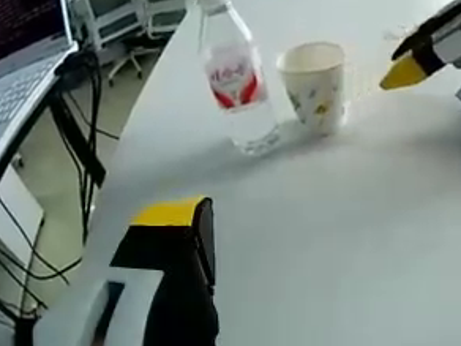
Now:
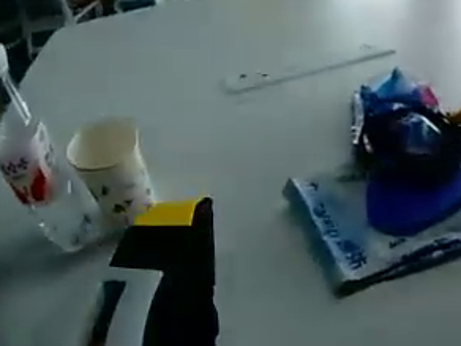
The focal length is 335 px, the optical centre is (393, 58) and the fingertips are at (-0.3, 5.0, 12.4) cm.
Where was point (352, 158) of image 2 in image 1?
out of view
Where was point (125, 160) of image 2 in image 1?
[339, 65]
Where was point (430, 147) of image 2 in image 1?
out of view
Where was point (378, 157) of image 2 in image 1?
out of view
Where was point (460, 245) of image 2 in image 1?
out of view
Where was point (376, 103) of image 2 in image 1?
out of view
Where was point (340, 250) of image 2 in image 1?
out of view
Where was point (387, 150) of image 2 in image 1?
out of view
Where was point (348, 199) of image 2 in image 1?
out of view
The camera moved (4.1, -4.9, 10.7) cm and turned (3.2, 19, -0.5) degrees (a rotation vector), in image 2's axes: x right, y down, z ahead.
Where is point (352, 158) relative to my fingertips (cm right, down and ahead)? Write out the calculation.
Same point in image 1: out of view, so can't triangulate
Depth ≈ 31.4 cm
Right of the camera ≈ -3.9 cm
Down from the camera ≈ 9.7 cm
Offset = (right, down, depth) − fingertips = (-3.9, 9.7, 31.4) − (-0.3, 5.0, 12.4) = (-3.6, 4.7, 19.0) cm
If I closed now, would that point be between the fingertips? no
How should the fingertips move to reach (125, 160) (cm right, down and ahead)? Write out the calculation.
Same point in image 1: (339, 65)
Lens distortion: too large to triangulate
Depth ≈ 17.7 cm
Right of the camera ≈ -19.5 cm
Down from the camera ≈ 7.4 cm
Offset = (right, down, depth) − fingertips = (-19.5, 7.4, 17.7) − (-0.3, 5.0, 12.4) = (-19.2, 2.4, 5.3) cm
If I closed now, would that point be between the fingertips? no
